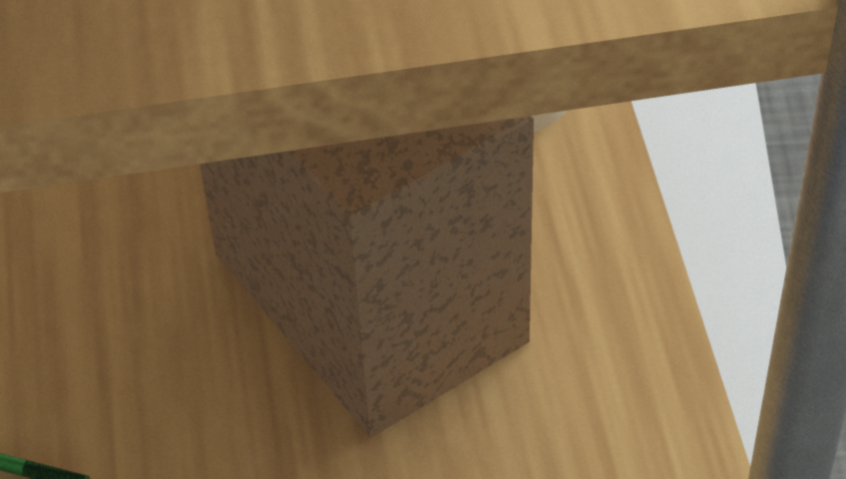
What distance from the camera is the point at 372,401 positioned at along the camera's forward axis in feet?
1.789

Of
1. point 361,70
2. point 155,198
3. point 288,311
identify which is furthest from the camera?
point 155,198

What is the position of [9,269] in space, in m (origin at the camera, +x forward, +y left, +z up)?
(0.602, 0.127, -0.009)

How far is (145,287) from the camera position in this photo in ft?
1.955

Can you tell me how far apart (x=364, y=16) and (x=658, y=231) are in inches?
9.60

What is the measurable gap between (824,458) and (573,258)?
134mm

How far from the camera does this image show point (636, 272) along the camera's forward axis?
1.948 feet

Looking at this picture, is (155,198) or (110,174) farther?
(155,198)

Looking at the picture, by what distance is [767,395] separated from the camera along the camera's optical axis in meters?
0.476

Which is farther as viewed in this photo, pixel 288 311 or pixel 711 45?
pixel 288 311

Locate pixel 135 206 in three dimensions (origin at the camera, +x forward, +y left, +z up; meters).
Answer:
(0.617, 0.091, 0.011)

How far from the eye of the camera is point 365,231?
490 millimetres

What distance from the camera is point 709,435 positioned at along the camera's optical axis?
556 millimetres

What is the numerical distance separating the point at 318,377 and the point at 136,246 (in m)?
0.077

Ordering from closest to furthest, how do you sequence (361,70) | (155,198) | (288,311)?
1. (361,70)
2. (288,311)
3. (155,198)

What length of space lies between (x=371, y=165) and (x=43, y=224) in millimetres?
160

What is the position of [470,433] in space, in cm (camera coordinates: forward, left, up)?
(55.9, -1.4, -5.5)

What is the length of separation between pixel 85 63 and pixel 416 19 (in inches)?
2.51

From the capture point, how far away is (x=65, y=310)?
59.1cm

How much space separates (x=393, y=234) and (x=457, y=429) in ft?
0.277

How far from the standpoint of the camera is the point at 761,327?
60.1 cm

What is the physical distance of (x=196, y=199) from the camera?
618mm
